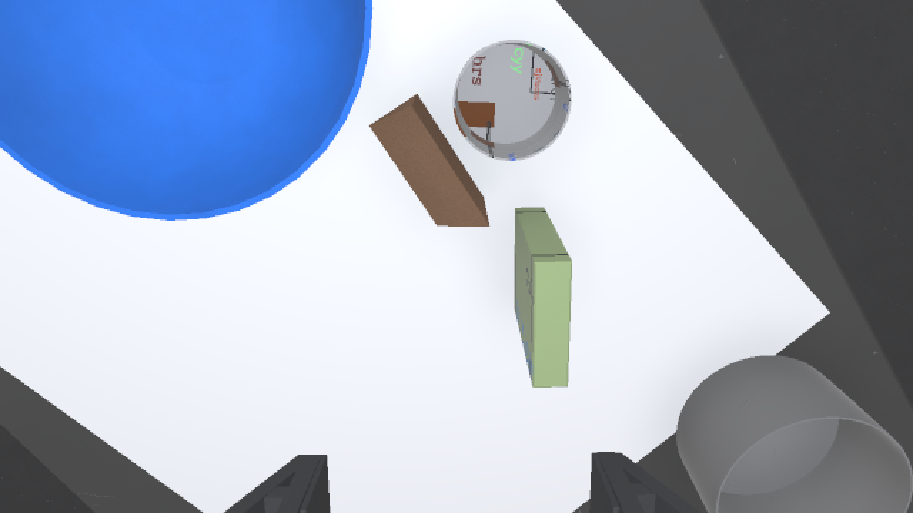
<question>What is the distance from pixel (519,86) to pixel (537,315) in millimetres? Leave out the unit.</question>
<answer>133</answer>
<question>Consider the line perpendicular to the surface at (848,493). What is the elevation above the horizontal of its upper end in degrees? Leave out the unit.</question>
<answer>1</answer>
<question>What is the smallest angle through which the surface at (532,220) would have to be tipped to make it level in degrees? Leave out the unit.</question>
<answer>90</answer>
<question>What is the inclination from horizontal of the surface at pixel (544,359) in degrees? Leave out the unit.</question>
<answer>0</answer>
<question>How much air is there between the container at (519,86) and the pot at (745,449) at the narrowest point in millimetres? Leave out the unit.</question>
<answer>192</answer>
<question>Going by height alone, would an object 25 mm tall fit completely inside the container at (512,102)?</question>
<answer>yes</answer>
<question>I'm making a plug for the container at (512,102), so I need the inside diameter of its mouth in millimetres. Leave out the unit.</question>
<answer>57</answer>
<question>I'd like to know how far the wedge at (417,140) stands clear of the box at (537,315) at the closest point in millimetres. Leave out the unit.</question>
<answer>19</answer>
